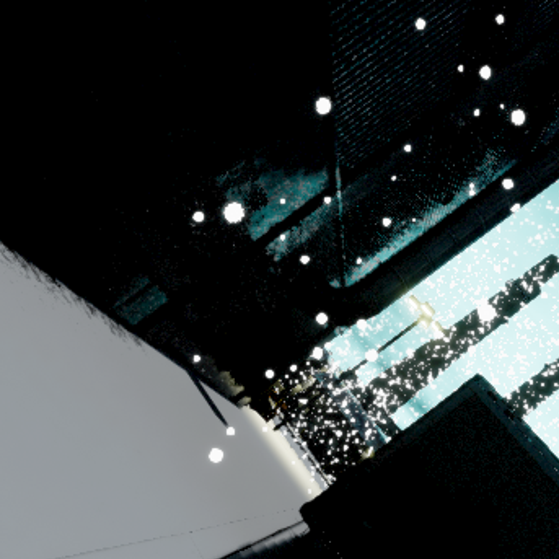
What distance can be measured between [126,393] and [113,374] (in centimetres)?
32

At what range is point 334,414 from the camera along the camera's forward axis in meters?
63.9

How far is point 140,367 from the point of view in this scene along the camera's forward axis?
8.41m

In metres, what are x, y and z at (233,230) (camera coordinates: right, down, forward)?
(-0.84, -0.84, 9.89)

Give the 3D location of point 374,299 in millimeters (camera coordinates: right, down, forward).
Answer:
(2306, 548, 12740)

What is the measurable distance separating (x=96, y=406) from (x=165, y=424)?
2.15 m

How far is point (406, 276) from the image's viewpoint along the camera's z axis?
1286 cm

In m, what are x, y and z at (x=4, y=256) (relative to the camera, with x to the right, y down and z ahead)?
(-3.14, -0.22, 6.06)

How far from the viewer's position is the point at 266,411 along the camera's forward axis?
25.1 metres

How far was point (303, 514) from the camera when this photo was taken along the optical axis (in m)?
6.10

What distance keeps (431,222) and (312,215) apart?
678cm

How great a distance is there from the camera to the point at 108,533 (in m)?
3.57

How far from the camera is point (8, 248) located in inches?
255

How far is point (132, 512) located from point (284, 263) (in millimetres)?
8436

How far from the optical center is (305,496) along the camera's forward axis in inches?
706

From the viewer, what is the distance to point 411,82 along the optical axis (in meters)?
9.89

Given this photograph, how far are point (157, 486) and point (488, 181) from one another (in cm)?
1480
